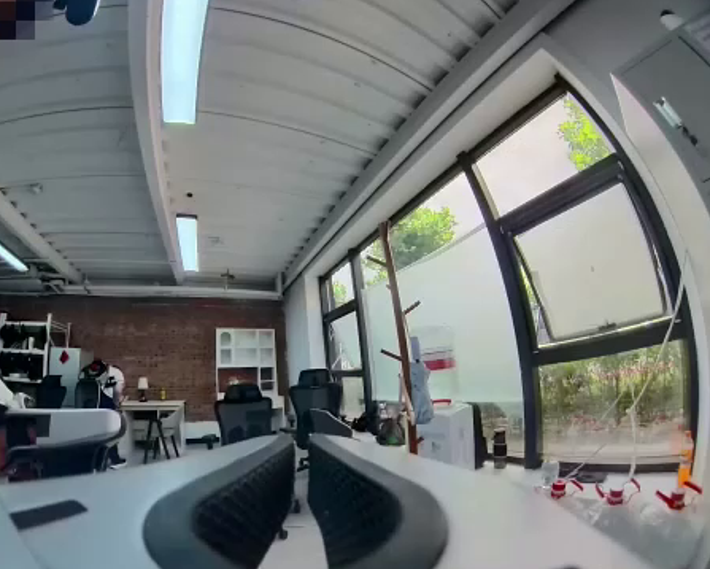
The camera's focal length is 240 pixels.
Q: Please verify whether the lens is less than 1.7 meters from the spot at pixel 286,355.
A: No
Q: How far is the spot at pixel 286,355 away from the spot at pixel 272,221?
A: About 2.41 meters
Q: Quick one: depth of the spot at pixel 286,320?
A: About 4.20 meters
Q: Distance between the spot at pixel 415,439 and the spot at pixel 313,379 please
A: About 1.50 meters
Q: What distance is there between the spot at pixel 121,364 and the spot at pixel 272,193?
A: About 3.53 meters
